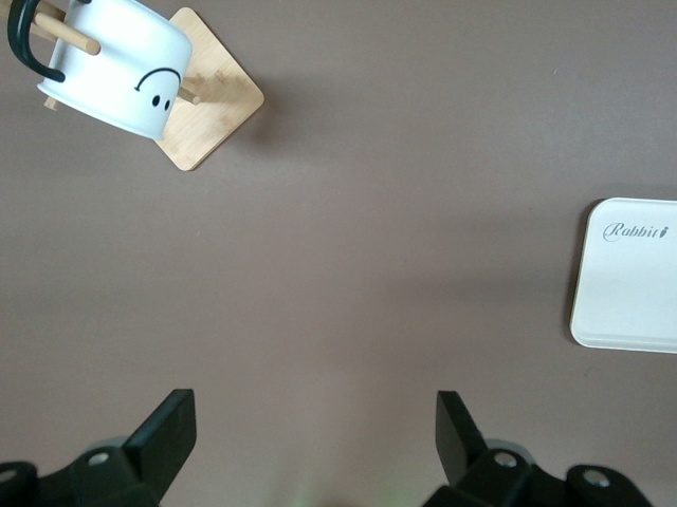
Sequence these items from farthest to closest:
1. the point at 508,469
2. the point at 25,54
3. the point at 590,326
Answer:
1. the point at 590,326
2. the point at 25,54
3. the point at 508,469

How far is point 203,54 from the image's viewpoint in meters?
0.556

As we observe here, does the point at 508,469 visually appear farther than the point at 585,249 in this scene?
No

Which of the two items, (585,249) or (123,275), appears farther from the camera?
(123,275)

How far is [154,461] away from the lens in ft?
0.392

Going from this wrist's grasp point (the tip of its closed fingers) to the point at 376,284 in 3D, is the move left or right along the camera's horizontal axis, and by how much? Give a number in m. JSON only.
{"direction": "right", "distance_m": 0.061}

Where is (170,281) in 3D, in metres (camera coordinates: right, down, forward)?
(-0.263, 0.036, 0.629)

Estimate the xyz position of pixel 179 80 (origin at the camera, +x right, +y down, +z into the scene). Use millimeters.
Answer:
(-135, -148, 339)

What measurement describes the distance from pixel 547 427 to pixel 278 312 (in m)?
0.459

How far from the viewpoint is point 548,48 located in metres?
0.541

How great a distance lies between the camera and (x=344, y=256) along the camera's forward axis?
60.7 cm

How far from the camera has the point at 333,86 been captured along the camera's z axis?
564 mm

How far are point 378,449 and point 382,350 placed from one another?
0.565 feet

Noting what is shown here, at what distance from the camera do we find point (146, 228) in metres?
0.615

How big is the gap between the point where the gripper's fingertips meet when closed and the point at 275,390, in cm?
52.0

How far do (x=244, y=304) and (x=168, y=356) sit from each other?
155 mm

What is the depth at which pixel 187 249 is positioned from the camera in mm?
618

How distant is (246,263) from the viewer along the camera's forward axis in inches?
24.29

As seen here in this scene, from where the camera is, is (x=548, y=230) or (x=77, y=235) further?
(x=77, y=235)

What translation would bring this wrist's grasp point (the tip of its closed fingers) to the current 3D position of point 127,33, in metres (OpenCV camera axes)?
(-0.144, -0.224, 0.128)

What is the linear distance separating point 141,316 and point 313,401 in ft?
0.997

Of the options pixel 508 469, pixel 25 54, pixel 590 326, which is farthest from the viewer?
pixel 590 326

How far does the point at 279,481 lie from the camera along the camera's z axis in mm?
683

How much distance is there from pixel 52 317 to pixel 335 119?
0.544m

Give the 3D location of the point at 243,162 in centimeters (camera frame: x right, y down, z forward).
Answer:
(-14.1, -13.8, 58.9)

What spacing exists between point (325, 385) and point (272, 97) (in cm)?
43.8

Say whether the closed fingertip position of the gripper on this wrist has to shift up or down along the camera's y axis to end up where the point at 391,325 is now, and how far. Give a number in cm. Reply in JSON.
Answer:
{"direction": "down", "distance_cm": 4.1}
